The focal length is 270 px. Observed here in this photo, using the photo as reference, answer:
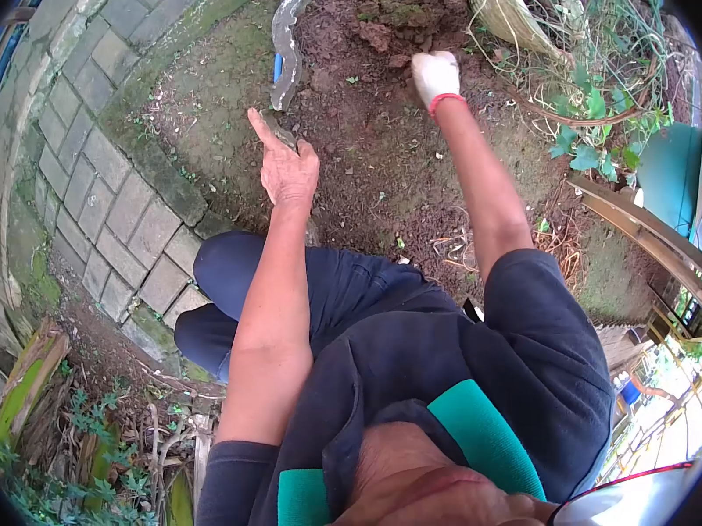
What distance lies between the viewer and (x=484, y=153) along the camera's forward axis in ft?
0.925

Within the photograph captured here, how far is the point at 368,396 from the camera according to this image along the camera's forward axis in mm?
194

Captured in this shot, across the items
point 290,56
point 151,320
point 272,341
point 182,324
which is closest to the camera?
point 272,341

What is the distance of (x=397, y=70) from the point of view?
38.9cm

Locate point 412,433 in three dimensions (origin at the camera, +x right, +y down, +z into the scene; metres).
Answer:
(0.048, 0.131, 0.172)

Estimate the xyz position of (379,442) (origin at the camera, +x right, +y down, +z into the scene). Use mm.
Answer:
(23, 137, 172)

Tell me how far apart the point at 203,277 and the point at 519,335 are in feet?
1.421

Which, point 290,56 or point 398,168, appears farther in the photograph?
point 398,168

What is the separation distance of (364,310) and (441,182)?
0.313 meters

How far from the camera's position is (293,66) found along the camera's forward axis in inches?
11.74

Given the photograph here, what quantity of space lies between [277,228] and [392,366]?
0.713 ft

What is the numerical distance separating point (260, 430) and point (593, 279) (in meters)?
1.220

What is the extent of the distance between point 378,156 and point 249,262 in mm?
302

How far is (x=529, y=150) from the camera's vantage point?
0.489m

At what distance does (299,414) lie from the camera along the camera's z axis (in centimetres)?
19.7

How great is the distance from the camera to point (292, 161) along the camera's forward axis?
1.154 ft

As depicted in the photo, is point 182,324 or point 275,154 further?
point 182,324

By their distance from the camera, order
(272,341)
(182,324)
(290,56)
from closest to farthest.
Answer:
1. (272,341)
2. (290,56)
3. (182,324)

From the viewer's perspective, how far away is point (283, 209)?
352 mm

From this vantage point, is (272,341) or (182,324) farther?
(182,324)

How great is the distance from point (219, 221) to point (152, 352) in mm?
596

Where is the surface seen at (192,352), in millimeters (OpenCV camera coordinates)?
(-322, 186, 458)

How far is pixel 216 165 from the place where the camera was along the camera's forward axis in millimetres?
606
